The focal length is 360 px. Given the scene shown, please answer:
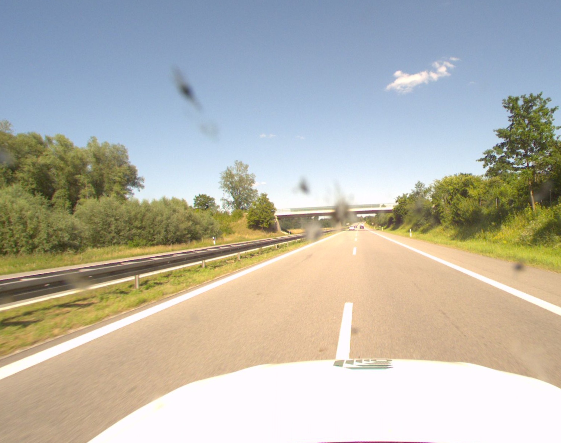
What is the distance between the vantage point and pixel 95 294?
9799 mm

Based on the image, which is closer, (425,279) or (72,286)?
(72,286)

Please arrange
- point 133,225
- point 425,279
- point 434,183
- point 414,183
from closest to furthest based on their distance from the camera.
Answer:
point 425,279 < point 434,183 < point 133,225 < point 414,183

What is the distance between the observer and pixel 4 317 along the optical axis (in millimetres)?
7558

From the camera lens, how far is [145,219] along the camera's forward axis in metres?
59.7

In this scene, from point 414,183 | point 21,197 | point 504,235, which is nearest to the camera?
point 504,235

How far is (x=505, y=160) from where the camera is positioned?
23148 mm

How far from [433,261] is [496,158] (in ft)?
51.8

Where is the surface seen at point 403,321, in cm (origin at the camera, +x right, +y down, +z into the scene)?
(193, 154, 531)

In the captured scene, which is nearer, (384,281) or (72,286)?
(72,286)

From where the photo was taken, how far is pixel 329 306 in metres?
6.68

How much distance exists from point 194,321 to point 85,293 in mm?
4819

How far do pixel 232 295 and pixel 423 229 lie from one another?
48336 millimetres

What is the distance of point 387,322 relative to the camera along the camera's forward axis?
5.26 metres

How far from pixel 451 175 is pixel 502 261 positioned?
37.2 metres

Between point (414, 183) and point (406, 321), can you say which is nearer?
point (406, 321)

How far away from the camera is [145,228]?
5916cm

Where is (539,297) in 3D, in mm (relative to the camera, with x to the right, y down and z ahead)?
(5080, 1491, 6152)

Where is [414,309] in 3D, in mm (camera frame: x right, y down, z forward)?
(2401, 1553, 6041)

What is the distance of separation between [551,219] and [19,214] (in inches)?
2046

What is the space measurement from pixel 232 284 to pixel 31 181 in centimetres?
8444

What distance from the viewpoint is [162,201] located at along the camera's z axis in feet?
223

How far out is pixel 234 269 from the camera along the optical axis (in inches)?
529
